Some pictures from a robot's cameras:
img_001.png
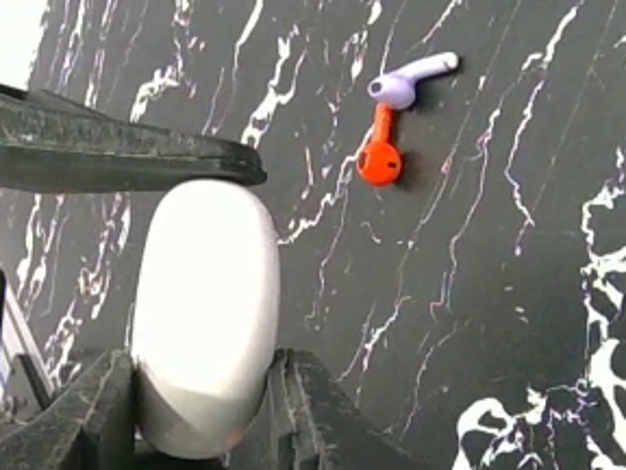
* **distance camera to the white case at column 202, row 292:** 14 centimetres
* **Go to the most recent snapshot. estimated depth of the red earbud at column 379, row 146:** 30 centimetres
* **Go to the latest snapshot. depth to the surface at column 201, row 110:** 44 centimetres
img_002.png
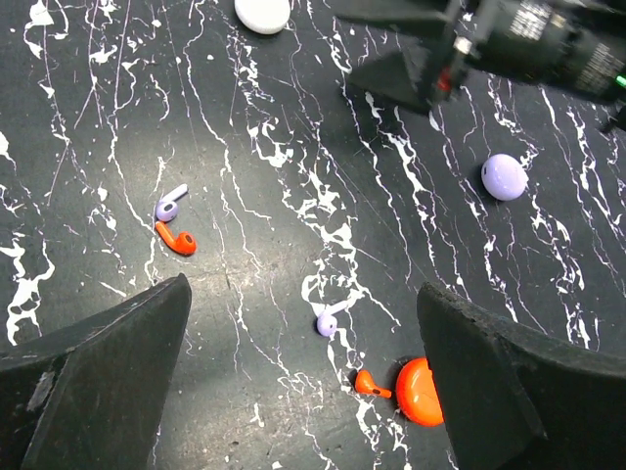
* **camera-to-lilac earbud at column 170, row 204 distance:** 26 centimetres
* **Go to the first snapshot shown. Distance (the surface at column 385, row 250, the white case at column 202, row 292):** 18 centimetres
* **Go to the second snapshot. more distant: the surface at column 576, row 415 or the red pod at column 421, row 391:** The red pod at column 421, row 391
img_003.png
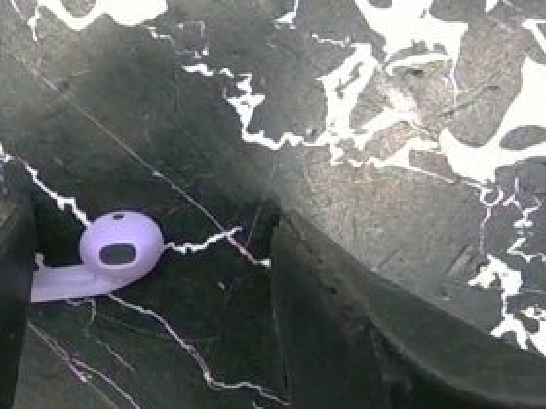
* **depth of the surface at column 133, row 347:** 16 centimetres
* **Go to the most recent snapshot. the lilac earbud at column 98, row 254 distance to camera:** 14 centimetres
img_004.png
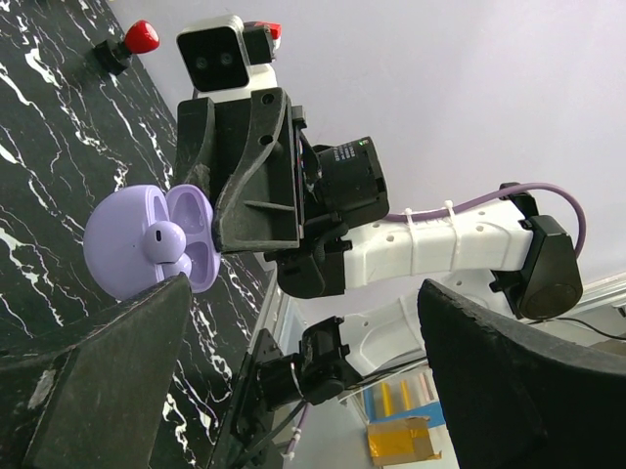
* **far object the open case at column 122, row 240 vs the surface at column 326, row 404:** The surface at column 326, row 404
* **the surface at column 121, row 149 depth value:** 46 centimetres
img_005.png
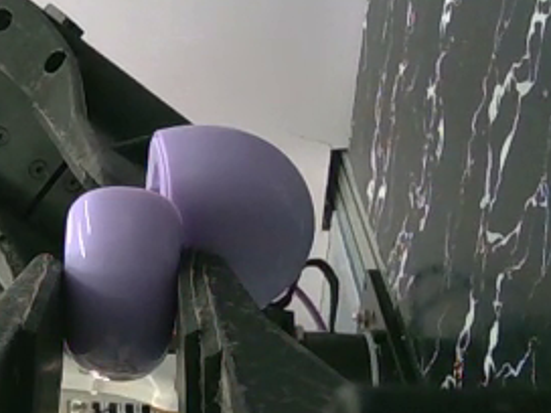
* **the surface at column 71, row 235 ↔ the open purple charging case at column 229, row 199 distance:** 3 centimetres
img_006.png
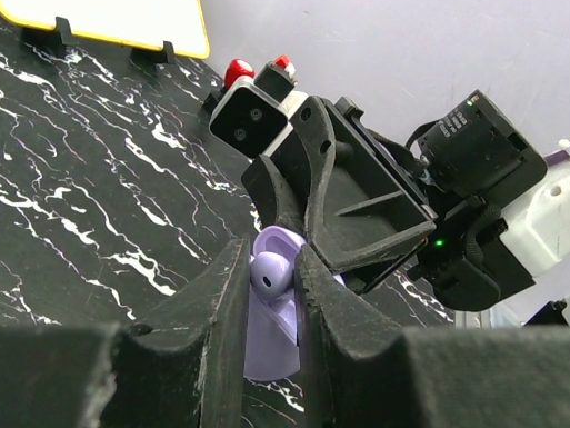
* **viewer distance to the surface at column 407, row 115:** 65 centimetres
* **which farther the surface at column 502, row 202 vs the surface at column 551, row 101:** The surface at column 551, row 101
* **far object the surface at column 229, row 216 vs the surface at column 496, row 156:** The surface at column 229, row 216
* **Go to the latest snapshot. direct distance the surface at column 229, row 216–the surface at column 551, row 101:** 46 centimetres
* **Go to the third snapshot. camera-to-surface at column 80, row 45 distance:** 14 centimetres
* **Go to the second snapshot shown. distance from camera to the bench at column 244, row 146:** 31 centimetres
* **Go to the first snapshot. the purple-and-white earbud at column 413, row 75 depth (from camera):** 30 centimetres
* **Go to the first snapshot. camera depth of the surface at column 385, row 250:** 31 centimetres
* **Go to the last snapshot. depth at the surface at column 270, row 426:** 31 centimetres
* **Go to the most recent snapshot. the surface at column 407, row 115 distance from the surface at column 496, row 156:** 40 centimetres
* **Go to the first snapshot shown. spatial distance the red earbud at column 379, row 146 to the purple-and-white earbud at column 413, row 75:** 3 centimetres
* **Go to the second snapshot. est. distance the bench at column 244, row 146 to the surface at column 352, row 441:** 24 centimetres
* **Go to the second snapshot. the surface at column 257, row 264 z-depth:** 29 centimetres
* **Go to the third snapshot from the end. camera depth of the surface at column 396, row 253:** 36 centimetres
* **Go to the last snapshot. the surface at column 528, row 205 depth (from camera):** 30 centimetres
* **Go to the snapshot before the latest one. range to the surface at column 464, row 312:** 43 centimetres
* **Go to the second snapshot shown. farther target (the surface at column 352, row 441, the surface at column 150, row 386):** The surface at column 352, row 441
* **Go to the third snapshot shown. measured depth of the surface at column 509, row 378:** 7 centimetres
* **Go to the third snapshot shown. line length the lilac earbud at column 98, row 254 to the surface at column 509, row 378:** 8 centimetres
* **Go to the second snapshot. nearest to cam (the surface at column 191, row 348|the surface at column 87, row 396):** The surface at column 87, row 396
